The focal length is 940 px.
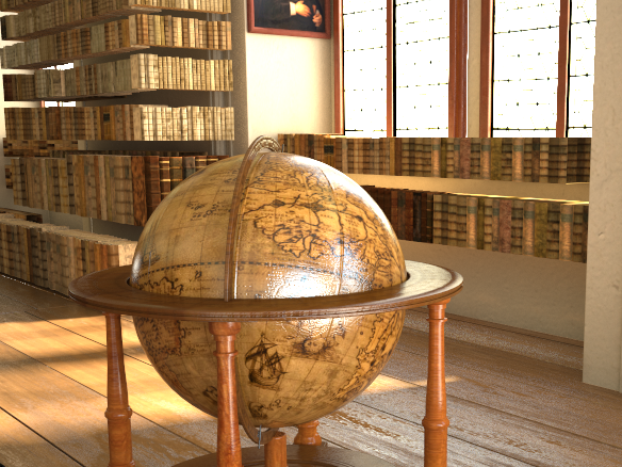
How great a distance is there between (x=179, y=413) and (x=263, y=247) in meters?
2.54

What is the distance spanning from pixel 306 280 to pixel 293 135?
572cm

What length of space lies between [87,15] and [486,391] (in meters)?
5.30

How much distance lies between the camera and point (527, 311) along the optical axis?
23.1 feet

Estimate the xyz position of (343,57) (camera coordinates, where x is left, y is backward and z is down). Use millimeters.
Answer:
(-304, -8749, -1592)

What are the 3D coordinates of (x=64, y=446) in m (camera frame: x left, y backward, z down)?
(1.16, -4.53, 1.01)

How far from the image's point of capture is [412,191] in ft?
23.9

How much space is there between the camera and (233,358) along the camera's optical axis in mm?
2640

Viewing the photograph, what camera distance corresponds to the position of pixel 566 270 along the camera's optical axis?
22.0ft

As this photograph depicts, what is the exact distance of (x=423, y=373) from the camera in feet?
18.9

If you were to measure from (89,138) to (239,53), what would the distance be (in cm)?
162

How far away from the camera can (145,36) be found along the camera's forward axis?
26.0 ft

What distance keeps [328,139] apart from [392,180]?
748 mm

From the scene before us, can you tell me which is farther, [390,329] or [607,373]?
[607,373]

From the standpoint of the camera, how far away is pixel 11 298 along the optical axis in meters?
8.89

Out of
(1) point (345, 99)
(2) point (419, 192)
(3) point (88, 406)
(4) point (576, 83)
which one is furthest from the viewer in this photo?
(1) point (345, 99)

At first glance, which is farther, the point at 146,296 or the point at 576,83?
the point at 576,83

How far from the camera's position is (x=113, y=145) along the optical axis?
1073 cm

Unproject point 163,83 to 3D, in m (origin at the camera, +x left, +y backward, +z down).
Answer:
(1.20, -8.03, -1.22)

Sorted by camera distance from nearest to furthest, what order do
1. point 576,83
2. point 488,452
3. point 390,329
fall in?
point 390,329, point 488,452, point 576,83

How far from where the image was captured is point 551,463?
13.4ft

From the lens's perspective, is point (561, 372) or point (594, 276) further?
point (561, 372)

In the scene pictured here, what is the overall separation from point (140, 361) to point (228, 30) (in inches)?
131
